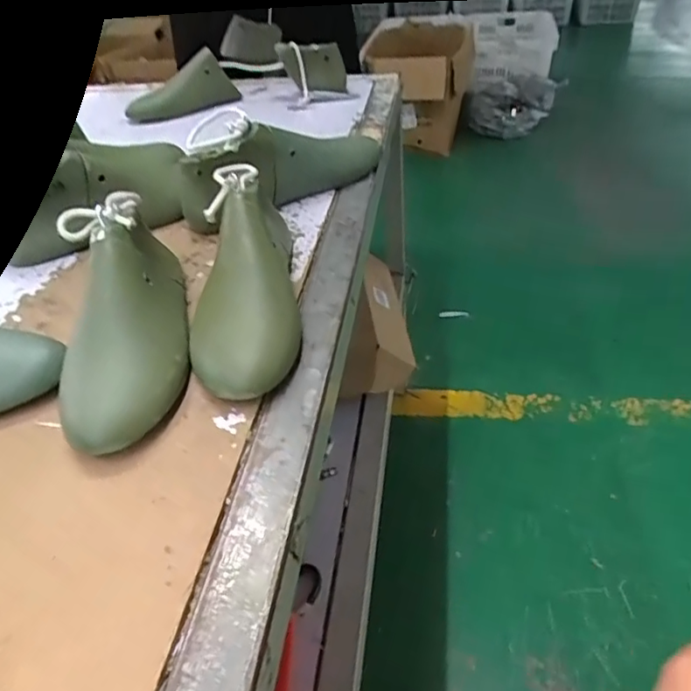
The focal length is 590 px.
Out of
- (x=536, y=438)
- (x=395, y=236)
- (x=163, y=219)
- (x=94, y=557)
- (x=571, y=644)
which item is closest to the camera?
(x=94, y=557)

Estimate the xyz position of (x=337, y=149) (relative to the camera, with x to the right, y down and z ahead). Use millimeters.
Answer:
(-10, -225, 670)

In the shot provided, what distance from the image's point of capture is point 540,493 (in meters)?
1.210

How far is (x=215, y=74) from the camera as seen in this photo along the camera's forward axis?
0.914 metres

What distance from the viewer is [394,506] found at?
1.183 m

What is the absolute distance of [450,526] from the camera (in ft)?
3.869

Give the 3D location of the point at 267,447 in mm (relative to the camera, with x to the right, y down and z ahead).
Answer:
(-49, 64, 366)

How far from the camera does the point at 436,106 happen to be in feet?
8.743

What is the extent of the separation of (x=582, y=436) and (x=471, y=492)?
10.95 inches

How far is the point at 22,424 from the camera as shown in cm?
40.5

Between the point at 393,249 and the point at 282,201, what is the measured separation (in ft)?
1.852

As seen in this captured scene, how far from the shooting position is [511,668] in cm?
94.8

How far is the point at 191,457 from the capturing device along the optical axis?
0.365 m

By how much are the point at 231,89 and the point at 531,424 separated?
948 millimetres

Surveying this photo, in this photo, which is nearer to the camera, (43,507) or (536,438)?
(43,507)

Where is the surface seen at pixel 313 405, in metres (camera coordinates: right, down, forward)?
(-0.021, 0.040, 0.393)

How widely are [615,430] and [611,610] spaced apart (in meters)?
0.408

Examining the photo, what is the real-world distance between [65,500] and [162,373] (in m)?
0.099

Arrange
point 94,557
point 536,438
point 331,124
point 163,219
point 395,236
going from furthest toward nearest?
1. point 536,438
2. point 395,236
3. point 331,124
4. point 163,219
5. point 94,557

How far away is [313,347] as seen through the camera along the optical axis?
442mm

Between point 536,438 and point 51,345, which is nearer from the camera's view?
point 51,345

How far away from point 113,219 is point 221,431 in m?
0.192

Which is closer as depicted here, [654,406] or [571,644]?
[571,644]
